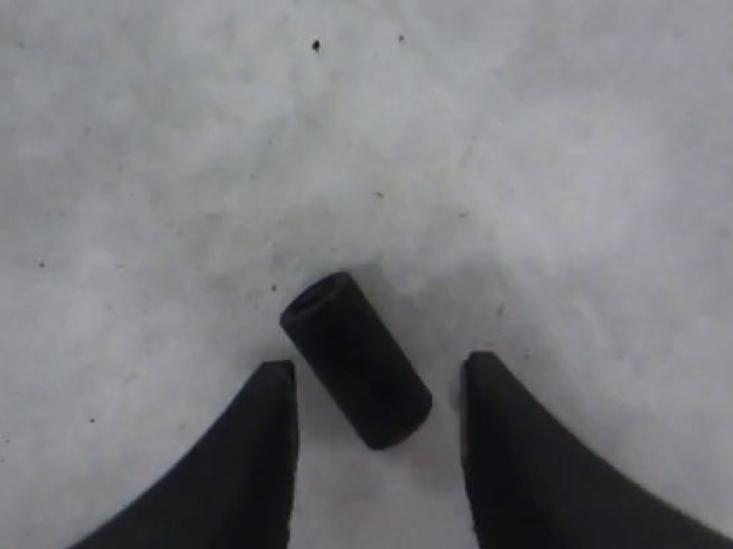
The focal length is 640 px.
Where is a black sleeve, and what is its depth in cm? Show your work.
Pixel: (357, 359)
Edge pixels: (308, 289), (409, 435)
Span in pixels = √((409 − 308)² + (435 − 289)²) = 178 px
Real span ≈ 3.8 cm
Depth = focal length × real span / span in pixels = 640 × 3.8 / 178 = 13.7 cm
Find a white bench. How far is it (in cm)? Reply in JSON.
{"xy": [579, 116], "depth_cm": 13.5}
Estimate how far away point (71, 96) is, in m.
0.138
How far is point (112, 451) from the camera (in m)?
0.156
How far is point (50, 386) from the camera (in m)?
0.153
